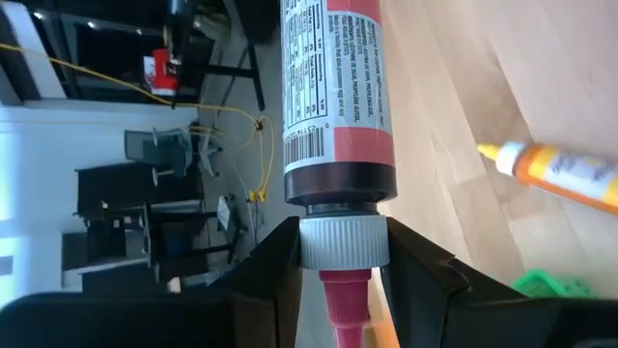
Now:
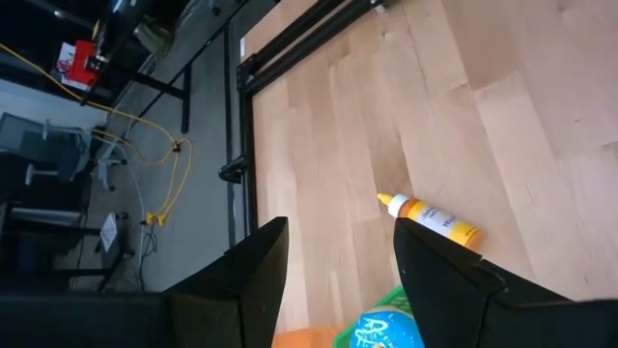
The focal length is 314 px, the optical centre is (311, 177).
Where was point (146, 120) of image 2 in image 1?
[227, 107]
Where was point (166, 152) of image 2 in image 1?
[251, 132]
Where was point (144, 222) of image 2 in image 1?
[248, 200]
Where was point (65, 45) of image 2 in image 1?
[146, 59]
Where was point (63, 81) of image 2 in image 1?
[153, 92]
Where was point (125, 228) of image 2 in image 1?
[235, 208]
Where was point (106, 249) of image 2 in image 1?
[225, 228]
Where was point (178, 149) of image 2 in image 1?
[260, 127]
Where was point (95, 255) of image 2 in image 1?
[219, 234]
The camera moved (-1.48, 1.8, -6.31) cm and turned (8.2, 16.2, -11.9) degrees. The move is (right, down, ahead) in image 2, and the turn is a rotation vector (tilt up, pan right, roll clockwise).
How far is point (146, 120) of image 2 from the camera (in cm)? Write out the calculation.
In image 1: (227, 107)
Lens distortion: small
Without the rotation = (227, 107) rotated by (-8.2, -16.2, 11.9) degrees = (140, 121)
Parallax in x = 140 - 146 = -6 px, too small to triangulate
Estimated depth: about 349.4 cm
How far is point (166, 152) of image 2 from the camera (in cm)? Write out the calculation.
In image 1: (251, 132)
Lens distortion: small
Without the rotation = (251, 132) rotated by (-8.2, -16.2, 11.9) degrees = (160, 153)
Parallax in x = 160 - 166 = -6 px, too small to triangulate
Estimated depth: about 294.6 cm
